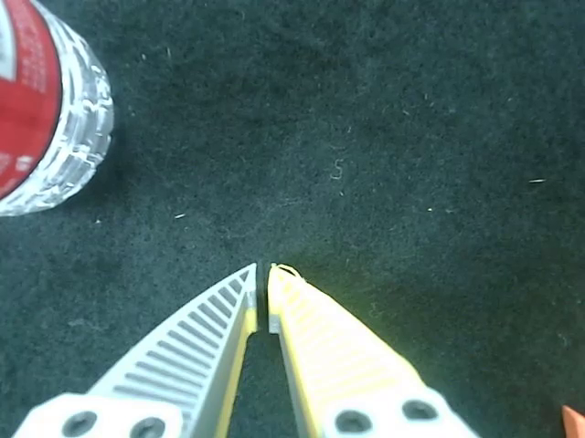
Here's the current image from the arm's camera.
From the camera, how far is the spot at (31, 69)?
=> 8.7 cm
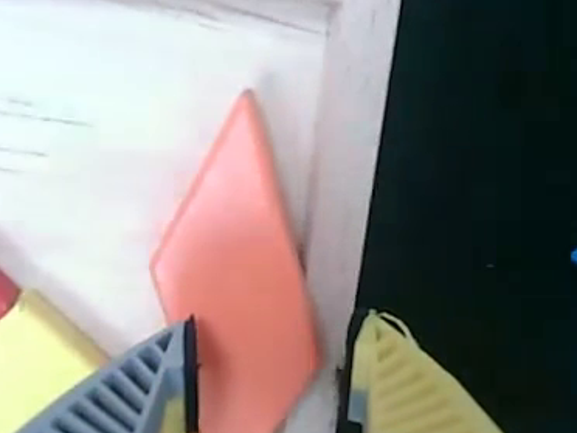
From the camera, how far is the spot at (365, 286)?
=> 13.8 cm
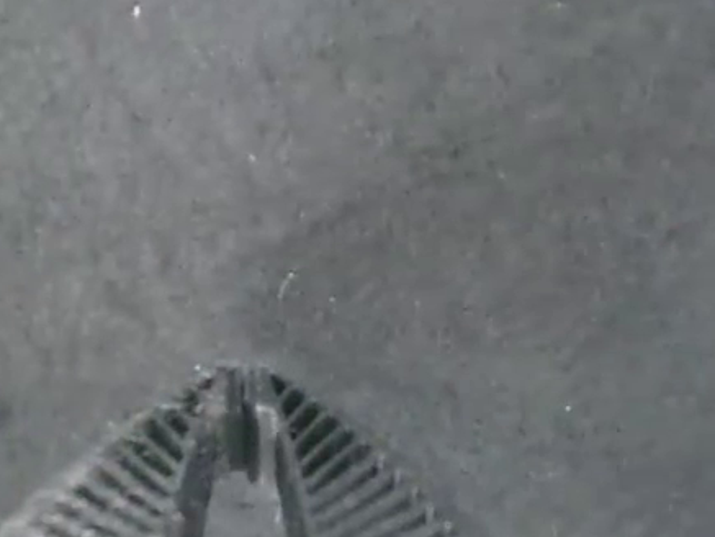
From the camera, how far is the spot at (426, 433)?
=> 13.2 cm
